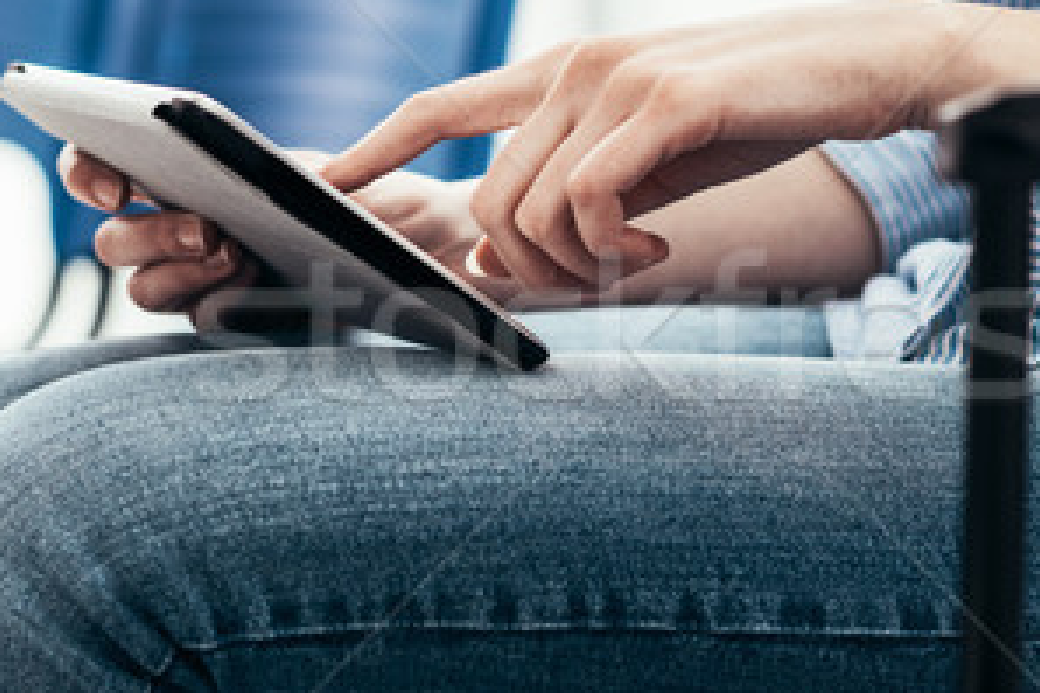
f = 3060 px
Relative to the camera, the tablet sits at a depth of 97.5 cm.
